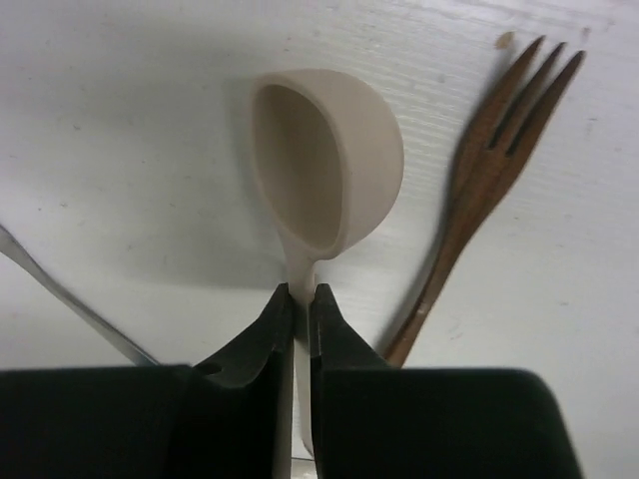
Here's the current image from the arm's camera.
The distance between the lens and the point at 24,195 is 13.4 centimeters.
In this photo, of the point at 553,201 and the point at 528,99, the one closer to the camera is the point at 528,99.
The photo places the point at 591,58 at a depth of 12.1 centimeters.
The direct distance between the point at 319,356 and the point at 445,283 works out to 9.3 centimeters.
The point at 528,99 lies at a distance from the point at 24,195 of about 17.0 centimeters.
